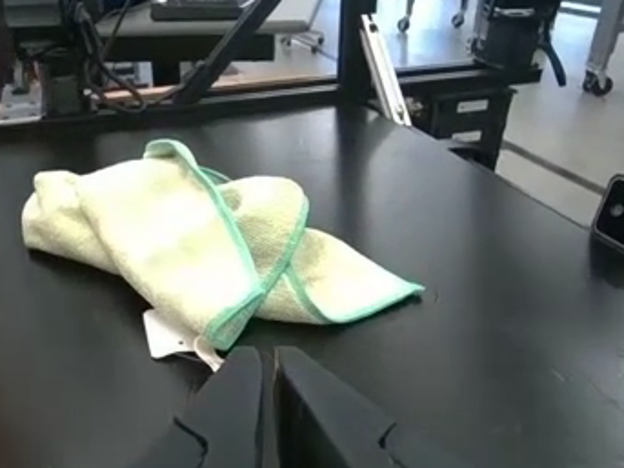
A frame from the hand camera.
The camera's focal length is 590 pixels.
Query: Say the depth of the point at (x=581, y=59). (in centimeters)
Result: 403.6 centimeters
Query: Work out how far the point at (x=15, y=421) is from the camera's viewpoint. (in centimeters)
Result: 26.4 centimeters
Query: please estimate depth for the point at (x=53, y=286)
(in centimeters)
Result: 37.2 centimeters
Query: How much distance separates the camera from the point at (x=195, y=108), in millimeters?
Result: 715 millimeters
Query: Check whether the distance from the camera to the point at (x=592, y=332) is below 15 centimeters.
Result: Nope
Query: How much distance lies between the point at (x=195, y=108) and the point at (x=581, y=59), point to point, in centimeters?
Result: 387.6 centimeters
